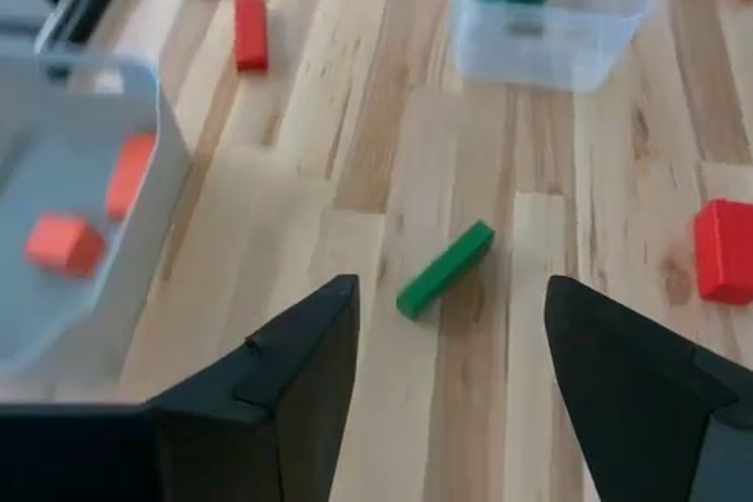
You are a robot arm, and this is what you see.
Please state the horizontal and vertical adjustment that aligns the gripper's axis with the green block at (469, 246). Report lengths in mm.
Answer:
Right by 24 mm and down by 79 mm
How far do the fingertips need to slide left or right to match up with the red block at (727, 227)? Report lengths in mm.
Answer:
Right by 187 mm
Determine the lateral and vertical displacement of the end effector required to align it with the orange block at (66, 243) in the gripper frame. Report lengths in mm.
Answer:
Left by 223 mm and down by 75 mm
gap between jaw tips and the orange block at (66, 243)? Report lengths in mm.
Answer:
About 310 mm
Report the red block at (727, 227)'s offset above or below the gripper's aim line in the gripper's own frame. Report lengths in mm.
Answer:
Down by 69 mm
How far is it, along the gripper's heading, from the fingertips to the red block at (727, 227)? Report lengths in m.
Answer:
About 0.215 m
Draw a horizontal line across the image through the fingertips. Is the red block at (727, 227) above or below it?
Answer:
Above
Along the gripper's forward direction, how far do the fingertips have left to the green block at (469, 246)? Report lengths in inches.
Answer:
About 8.2 in
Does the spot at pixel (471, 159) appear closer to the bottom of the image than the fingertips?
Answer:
No
